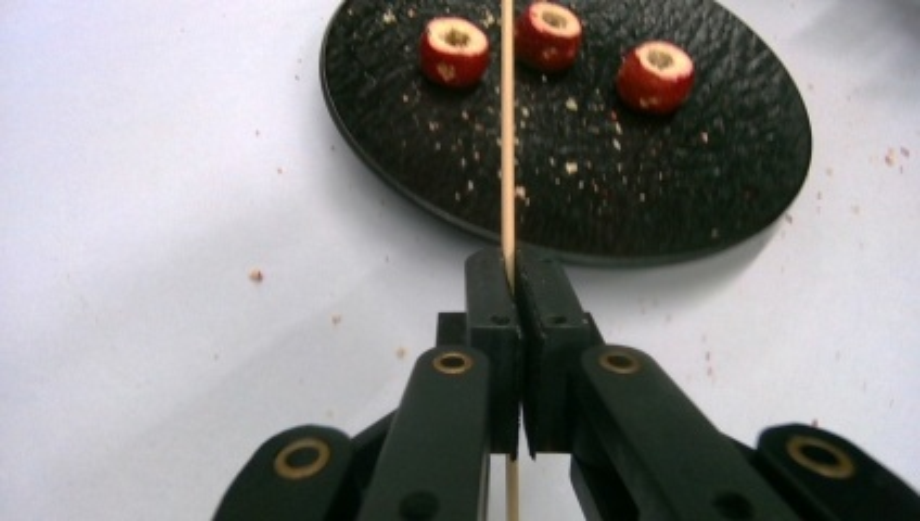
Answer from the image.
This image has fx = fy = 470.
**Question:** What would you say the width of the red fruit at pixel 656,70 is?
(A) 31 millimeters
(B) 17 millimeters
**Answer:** A

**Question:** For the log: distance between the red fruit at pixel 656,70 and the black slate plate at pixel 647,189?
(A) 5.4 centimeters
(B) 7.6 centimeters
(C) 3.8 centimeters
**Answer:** A

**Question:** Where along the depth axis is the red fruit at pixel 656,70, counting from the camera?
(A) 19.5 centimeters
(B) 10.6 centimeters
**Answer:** A

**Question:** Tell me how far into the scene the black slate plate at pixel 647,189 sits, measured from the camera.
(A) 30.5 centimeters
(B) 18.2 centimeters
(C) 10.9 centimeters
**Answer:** B

